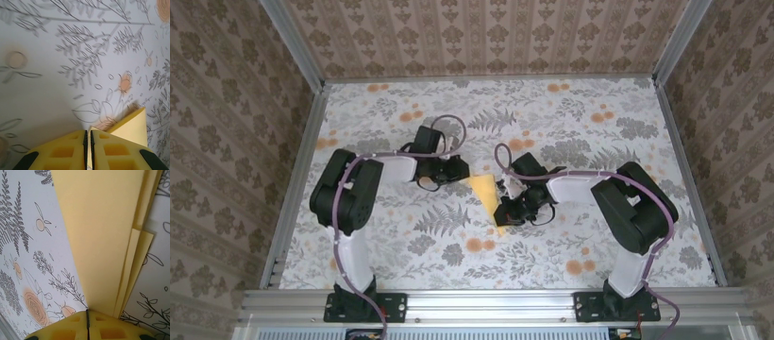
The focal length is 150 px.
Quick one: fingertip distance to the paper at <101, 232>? Looks like 0.055 m.
